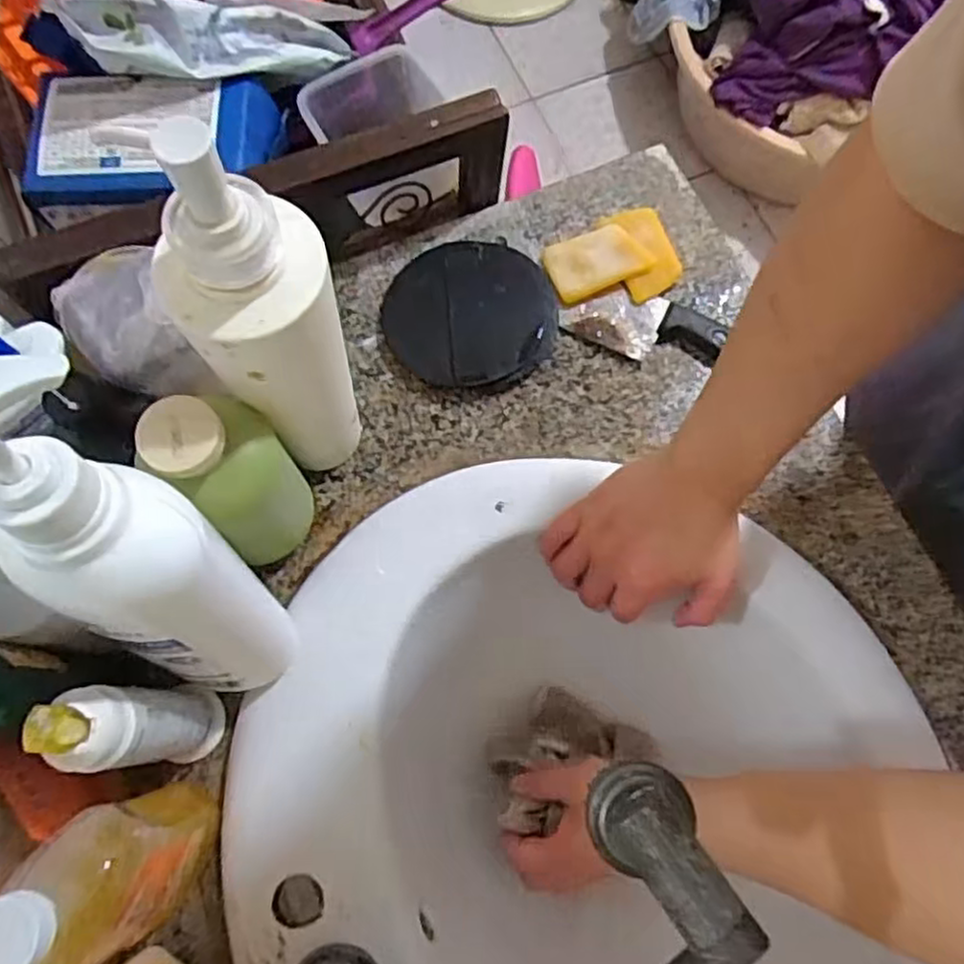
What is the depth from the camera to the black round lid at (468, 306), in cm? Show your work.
Edge pixels: (379, 315), (558, 315)
True span parallel to the image plane ≈ 13.3 cm
Apparent span = 558 − 379 = 179 px
Focal length ≈ 720 px
Distance from the camera = focal length × true span ÷ apparent span = 720 × 13.3 ÷ 179 = 53.5 cm
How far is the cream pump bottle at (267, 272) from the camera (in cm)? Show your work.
Edge pixels: (151, 150), (358, 410)
True span parallel to the image plane ≈ 17.3 cm
Apparent span = √((358 − 151)² + (410 − 150)²) = 332 px
Distance from the camera = focal length × true span ÷ apparent span = 720 × 17.3 ÷ 332 = 37.5 cm
